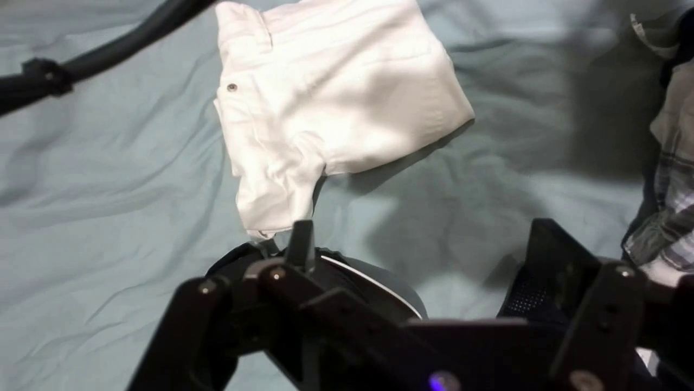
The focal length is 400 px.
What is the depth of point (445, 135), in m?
0.408
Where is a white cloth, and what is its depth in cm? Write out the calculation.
Pixel: (340, 95)
Edges: (222, 130), (435, 38)
Apparent size = √((435 − 222)² + (130 − 38)²) = 232 px
Actual size ≈ 22.6 cm
Depth = focal length × actual size / apparent size = 400 × 22.6 / 232 = 39.0 cm
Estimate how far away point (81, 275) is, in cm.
53.5
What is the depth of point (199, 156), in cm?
48.7
